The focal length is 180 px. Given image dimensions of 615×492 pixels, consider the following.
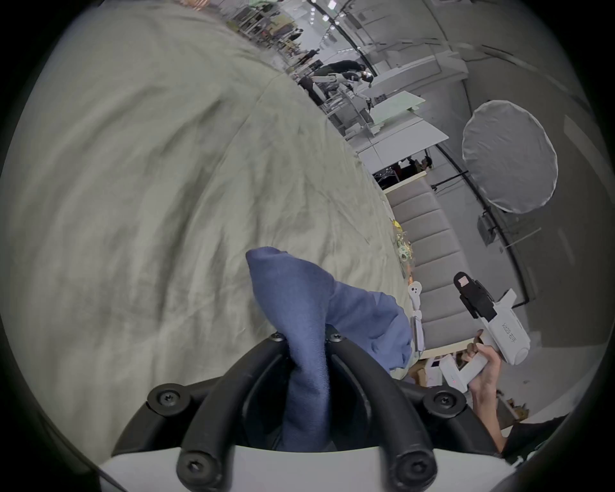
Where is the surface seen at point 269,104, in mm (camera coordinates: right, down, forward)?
(-78, -288, 292)

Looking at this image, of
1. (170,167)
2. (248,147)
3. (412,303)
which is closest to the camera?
(170,167)

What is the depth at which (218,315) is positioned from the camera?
0.369ft

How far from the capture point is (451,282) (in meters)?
0.771

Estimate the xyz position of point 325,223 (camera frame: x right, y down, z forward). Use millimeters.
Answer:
(29, -38, 292)

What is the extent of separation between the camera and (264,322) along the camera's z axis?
14.0cm

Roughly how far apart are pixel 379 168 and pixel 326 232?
292.4 centimetres

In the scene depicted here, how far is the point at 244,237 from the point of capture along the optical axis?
0.153 m

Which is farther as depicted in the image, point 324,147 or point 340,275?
point 324,147

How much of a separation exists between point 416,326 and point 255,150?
2.821 feet

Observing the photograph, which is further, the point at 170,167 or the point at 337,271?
the point at 337,271

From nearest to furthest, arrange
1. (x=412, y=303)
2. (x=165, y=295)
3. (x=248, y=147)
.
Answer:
1. (x=165, y=295)
2. (x=248, y=147)
3. (x=412, y=303)

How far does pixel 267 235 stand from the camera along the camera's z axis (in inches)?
6.98

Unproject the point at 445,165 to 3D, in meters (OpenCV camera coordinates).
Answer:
(6.492, -3.841, 6.454)

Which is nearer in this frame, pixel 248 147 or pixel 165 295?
pixel 165 295

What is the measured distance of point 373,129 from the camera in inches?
122.16

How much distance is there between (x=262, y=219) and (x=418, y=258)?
1.051m

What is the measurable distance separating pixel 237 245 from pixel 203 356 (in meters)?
0.090

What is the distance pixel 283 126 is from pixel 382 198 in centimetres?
94.9

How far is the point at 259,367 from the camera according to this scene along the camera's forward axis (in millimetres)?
65

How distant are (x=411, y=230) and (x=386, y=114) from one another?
3472 mm

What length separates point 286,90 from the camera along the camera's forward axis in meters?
0.440

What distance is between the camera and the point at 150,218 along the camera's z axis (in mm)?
91
